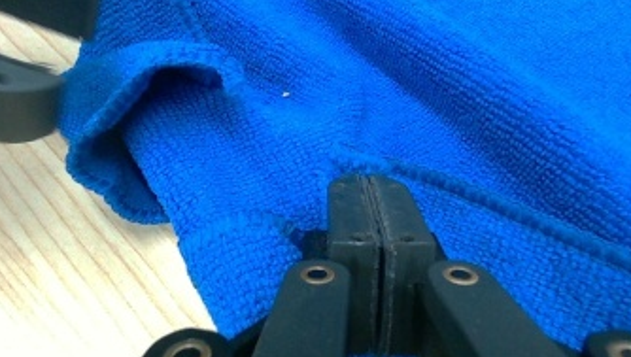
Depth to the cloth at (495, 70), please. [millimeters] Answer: 96 mm
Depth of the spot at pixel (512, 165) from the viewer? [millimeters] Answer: 94 mm
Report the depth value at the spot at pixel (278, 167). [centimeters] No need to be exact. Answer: 10 cm
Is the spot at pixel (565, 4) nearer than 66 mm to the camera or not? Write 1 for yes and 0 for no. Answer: 0
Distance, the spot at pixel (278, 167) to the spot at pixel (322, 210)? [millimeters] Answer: 15 mm
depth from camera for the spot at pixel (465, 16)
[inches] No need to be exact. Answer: 6 in
